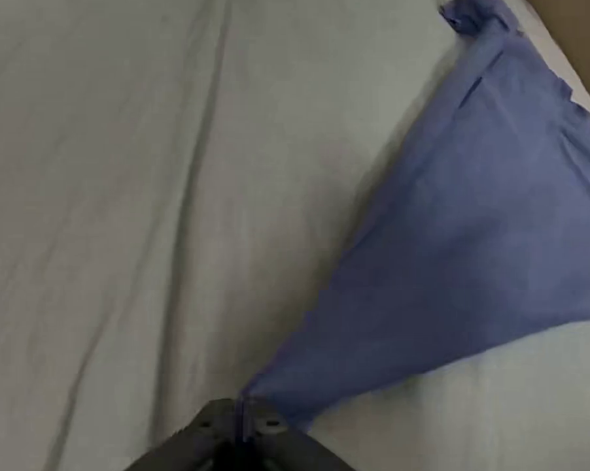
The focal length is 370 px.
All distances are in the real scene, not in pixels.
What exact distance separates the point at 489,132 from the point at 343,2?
0.168m

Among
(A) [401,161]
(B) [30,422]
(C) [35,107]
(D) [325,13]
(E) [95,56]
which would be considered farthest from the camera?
(D) [325,13]

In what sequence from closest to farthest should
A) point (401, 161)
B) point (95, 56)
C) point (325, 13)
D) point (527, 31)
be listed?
point (95, 56) < point (401, 161) < point (325, 13) < point (527, 31)

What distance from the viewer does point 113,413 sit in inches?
4.29

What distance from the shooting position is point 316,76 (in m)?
0.218

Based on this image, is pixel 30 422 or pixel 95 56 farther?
pixel 95 56

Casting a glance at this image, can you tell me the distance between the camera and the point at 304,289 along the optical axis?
0.525 feet

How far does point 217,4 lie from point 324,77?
0.086 metres

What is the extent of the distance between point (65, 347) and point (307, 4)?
279mm

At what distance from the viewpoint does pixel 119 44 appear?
16.9cm

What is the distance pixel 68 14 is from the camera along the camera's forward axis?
0.536 ft

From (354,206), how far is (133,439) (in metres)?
0.147

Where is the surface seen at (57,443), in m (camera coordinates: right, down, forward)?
(-0.079, 0.072, 0.096)

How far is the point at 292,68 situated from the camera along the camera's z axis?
213 mm

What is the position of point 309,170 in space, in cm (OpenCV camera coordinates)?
(0.8, -3.2, 18.6)

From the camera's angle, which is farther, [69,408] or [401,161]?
[401,161]

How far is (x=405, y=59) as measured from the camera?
0.914 ft

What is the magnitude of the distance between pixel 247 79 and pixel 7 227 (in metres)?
0.143

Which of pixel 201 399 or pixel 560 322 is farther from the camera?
pixel 560 322

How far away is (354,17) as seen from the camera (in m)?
0.275

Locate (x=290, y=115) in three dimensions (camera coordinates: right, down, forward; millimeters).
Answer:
(-1, -65, 195)

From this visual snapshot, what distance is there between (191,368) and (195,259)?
43 millimetres

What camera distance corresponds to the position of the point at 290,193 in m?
0.175
